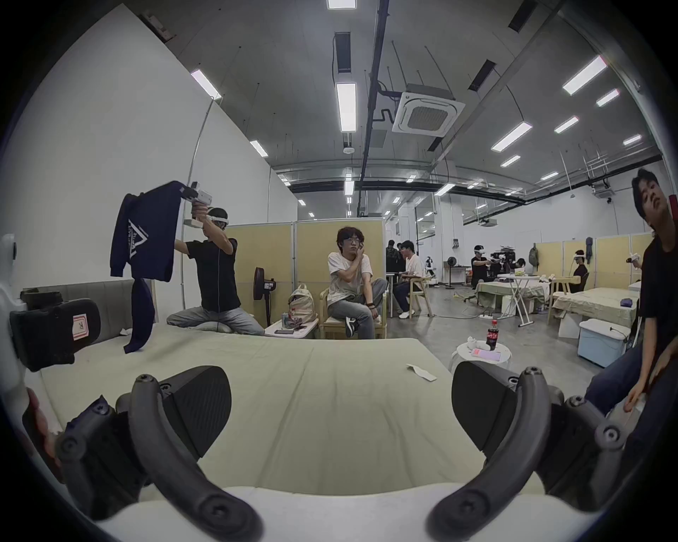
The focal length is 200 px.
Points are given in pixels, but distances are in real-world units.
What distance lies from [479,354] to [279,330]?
5.131 feet

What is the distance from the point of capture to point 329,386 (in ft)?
2.142

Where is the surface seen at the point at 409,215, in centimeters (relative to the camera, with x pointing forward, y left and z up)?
(734.1, -273.4, 216.0)

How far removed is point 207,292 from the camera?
1.296 m

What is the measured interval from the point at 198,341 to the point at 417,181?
807.3cm

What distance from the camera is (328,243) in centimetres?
216.2

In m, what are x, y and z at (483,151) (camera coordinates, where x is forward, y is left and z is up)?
(5.000, -5.039, 4.167)

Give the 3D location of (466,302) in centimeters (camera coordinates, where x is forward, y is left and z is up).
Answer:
(410.6, -301.1, -74.2)

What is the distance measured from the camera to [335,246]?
7.075 feet

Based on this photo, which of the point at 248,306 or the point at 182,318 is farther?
the point at 248,306

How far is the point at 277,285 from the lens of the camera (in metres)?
2.157

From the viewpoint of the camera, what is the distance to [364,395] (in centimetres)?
59.6

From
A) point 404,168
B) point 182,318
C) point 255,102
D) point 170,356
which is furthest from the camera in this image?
point 404,168

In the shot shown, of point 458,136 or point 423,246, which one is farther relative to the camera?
point 423,246

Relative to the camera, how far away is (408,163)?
6904 mm

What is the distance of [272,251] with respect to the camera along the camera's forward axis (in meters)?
2.171

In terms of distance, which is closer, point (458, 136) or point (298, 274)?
point (298, 274)

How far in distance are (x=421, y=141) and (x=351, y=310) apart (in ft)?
23.729

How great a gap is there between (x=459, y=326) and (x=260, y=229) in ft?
9.826

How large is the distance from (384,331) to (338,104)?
10.863ft

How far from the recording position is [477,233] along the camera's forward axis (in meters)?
6.984

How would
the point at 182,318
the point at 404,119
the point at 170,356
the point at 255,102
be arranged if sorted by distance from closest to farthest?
1. the point at 170,356
2. the point at 182,318
3. the point at 404,119
4. the point at 255,102

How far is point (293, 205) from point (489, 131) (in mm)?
6432
